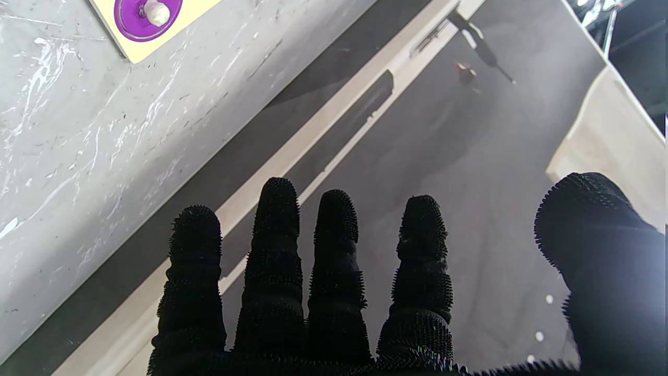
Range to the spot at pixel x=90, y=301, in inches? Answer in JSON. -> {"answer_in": 15.7}
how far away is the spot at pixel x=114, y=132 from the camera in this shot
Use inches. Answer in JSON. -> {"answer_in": 9.2}
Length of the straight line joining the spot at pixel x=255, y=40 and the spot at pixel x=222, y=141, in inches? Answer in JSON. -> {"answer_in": 7.7}
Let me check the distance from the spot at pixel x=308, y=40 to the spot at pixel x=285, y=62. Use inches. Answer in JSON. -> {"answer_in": 2.2}
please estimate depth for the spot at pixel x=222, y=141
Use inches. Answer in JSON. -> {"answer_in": 18.6}
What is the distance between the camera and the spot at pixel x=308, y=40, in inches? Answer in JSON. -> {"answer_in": 18.6}
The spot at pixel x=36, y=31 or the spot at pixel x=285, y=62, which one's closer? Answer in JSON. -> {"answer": "spot at pixel x=36, y=31"}
